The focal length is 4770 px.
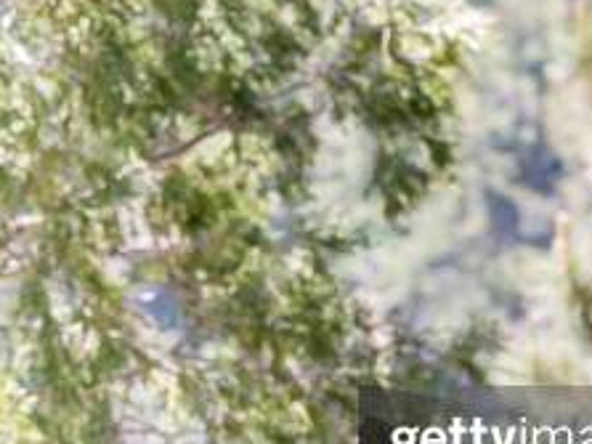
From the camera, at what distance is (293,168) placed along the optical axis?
16.1 metres

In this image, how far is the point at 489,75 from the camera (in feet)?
215

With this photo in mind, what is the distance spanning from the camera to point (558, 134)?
49313mm

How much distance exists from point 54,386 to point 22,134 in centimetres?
114

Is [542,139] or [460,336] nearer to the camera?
[460,336]

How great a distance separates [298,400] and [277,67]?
1.15m

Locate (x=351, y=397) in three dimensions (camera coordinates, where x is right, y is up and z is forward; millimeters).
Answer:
(187, -589, 16036)

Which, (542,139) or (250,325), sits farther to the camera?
(542,139)

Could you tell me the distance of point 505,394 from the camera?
1489 centimetres

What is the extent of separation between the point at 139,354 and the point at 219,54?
4.14ft

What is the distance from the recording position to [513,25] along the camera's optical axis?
69599mm

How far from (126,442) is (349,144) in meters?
41.8

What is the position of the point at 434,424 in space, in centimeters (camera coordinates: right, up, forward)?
(39, -57, 1349)

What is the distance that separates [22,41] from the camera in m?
14.8

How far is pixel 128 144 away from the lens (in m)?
14.7

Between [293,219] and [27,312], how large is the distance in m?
1.80

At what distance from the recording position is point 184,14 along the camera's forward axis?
14904 mm

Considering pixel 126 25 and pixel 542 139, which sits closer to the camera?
pixel 126 25

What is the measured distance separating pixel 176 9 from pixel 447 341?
2.24m

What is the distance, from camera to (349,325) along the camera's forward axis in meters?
16.3

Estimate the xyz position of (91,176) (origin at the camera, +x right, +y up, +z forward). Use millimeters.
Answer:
(-630, 139, 14718)
